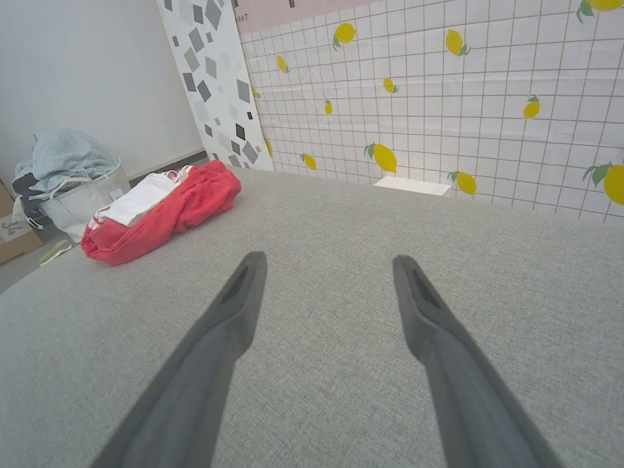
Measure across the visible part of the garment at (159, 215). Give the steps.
Physical size: about 21.6 cm
Opposite edges: (85, 253), (235, 177)
Size in the image = sqrt((235 - 85)^2 + (253 - 177)^2) = 168 px
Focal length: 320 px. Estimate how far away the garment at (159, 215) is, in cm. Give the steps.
Distance = focal length * physical size / size in the image = 320 * 21.6 / 168 = 41.1 cm
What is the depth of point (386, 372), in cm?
20.6
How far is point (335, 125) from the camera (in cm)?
107.4
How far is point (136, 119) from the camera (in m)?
1.79
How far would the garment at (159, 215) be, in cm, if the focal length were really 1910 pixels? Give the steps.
Distance = focal length * physical size / size in the image = 1910 * 21.6 / 168 = 245.6 cm
